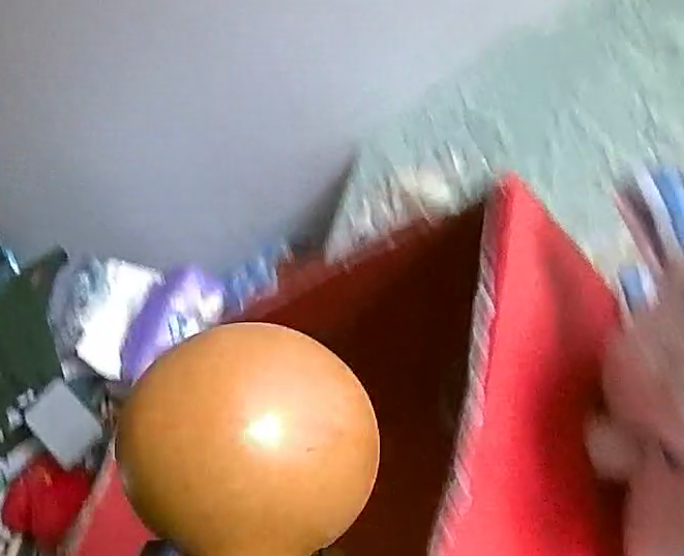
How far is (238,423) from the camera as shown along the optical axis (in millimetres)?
127

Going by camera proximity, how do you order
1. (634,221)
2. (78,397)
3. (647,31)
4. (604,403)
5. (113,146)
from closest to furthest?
(634,221) < (604,403) < (647,31) < (78,397) < (113,146)

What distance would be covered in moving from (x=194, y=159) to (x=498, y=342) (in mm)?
720

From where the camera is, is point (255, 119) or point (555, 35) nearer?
point (555, 35)

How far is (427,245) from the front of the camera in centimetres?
37.9

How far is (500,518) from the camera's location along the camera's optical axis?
0.25 metres

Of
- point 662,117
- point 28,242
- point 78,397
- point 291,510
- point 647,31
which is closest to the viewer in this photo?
point 291,510

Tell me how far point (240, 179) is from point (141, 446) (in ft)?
2.73

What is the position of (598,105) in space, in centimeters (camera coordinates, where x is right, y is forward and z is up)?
(19.7, 56.0, 13.4)

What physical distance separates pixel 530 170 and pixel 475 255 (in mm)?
233

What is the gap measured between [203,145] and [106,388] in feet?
1.03

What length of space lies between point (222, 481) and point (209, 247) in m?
0.95

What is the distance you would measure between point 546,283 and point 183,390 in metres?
0.22

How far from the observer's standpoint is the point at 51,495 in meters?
0.82

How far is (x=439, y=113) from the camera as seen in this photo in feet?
2.48

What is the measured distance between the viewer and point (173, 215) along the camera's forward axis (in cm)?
102.4

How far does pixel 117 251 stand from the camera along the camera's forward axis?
1.11 meters

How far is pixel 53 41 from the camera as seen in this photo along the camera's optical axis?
0.84 metres

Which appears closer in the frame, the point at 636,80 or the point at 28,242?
the point at 636,80

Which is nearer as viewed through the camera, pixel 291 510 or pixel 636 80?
pixel 291 510

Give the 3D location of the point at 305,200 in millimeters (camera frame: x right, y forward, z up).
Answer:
(-43, 946, 95)

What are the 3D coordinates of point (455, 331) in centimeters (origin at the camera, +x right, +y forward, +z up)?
(6.3, 42.1, -2.9)

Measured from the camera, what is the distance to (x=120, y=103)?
89.0 centimetres
